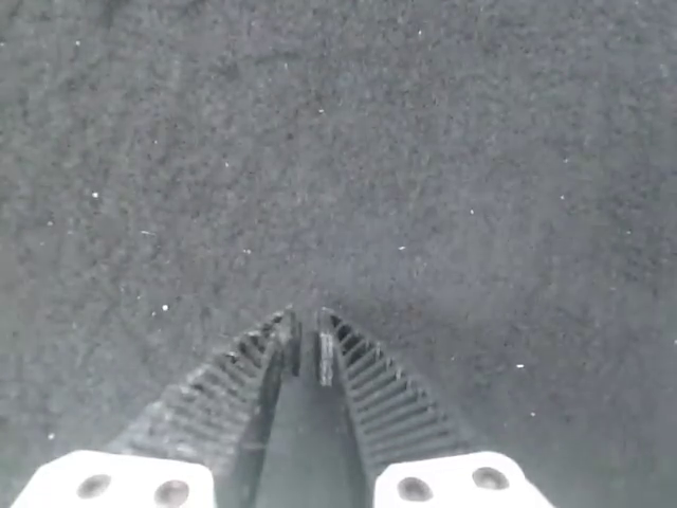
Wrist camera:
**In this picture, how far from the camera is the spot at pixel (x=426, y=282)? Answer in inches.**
5.5 in.

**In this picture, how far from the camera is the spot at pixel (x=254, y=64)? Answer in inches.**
5.6 in.

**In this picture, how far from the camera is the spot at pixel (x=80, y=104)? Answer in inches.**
5.5 in.

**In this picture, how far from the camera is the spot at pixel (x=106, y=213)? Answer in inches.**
5.3 in.

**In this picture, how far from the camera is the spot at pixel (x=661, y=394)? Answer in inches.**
5.7 in.

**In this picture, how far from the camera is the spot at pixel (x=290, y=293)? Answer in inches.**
5.4 in.

